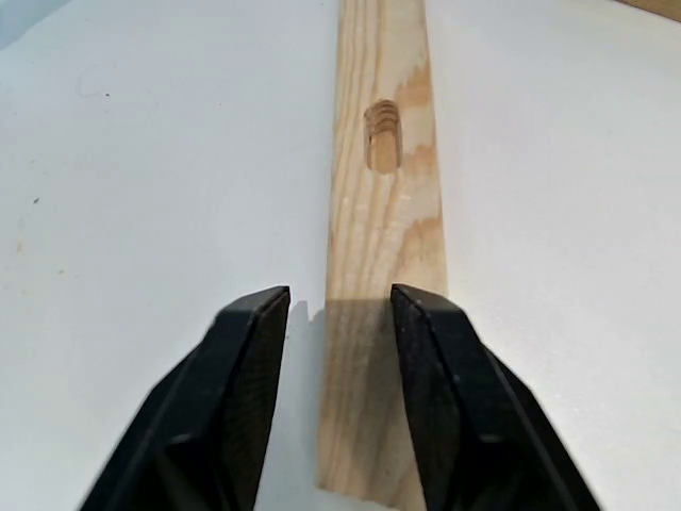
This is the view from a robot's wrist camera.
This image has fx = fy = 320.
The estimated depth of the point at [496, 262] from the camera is 10.8 cm.
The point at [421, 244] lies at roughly 10.3 cm from the camera.
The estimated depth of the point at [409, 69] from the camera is 12.7 cm.
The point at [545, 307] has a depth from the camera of 10.3 cm.
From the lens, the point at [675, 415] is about 8.8 cm away.
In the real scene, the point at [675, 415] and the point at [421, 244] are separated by 8.5 cm, point to point.
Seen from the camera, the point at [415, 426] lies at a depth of 7.4 cm.
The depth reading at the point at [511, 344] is 10.0 cm.
